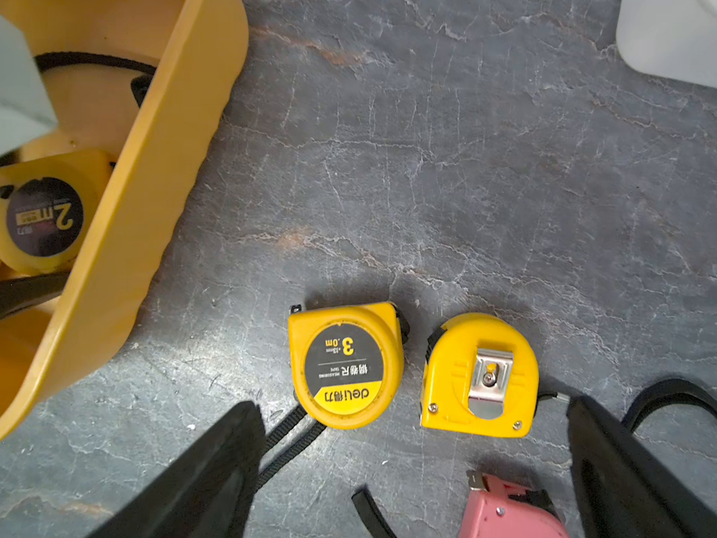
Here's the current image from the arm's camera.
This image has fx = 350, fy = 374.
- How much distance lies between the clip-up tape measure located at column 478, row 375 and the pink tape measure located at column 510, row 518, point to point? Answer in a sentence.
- From the clip-up tape measure located at column 478, row 375 to the pink tape measure located at column 510, row 518 it is 73 mm.
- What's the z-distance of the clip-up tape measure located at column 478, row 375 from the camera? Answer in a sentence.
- Looking through the camera, the clip-up tape measure located at column 478, row 375 is about 178 mm away.
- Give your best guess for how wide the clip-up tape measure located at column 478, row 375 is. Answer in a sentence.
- A gripper closing on the clip-up tape measure located at column 478, row 375 needs an opening of about 58 mm.
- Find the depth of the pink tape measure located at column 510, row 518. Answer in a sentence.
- The estimated depth of the pink tape measure located at column 510, row 518 from the camera is 183 mm.
